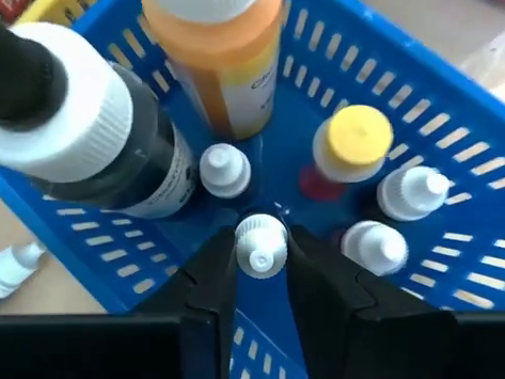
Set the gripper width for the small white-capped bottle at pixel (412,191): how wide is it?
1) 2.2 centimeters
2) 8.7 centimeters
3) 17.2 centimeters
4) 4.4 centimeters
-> 1
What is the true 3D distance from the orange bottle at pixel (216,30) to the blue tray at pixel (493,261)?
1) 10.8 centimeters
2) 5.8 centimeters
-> 1
